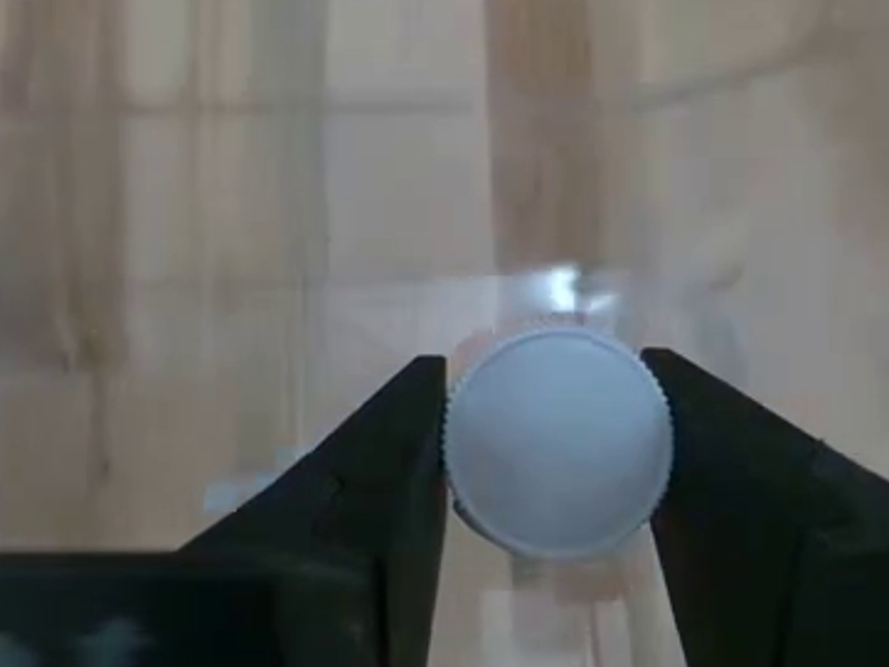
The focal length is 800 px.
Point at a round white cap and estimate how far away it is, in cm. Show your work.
Pixel: (562, 436)
Edge pixels: (559, 328), (559, 559)
Size in the image = 559 - 328 = 231 px
Physical size ~ 2.7 cm
Depth = focal length * physical size / size in the image = 800 * 2.7 / 231 = 9.4 cm
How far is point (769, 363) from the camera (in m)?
0.21
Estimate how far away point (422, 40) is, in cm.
22.5
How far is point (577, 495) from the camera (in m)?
0.10
